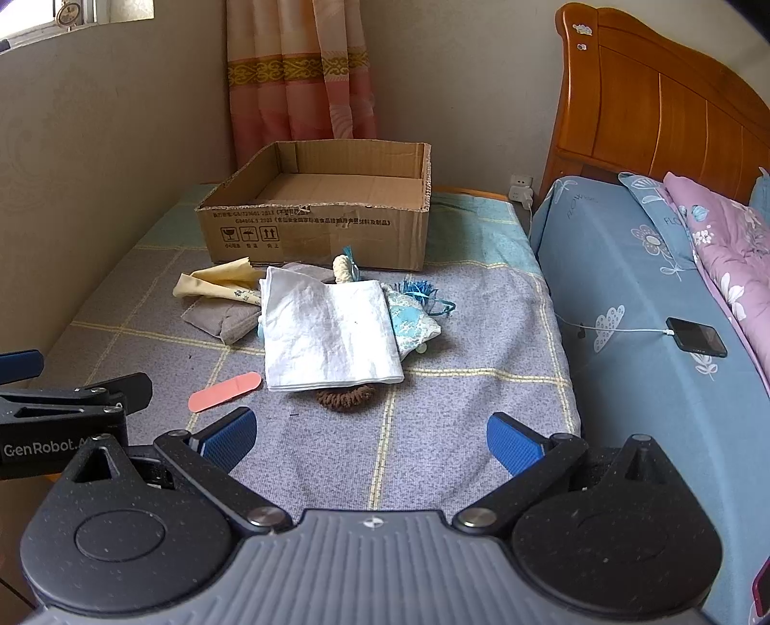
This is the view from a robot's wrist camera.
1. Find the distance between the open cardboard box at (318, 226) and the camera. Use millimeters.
348
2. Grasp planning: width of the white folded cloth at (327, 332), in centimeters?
10.5
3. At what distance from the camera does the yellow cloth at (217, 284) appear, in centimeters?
33.5
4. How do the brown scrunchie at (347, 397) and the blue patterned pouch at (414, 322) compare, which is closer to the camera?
brown scrunchie
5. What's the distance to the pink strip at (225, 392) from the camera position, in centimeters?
27.4
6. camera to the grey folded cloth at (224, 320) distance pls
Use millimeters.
313
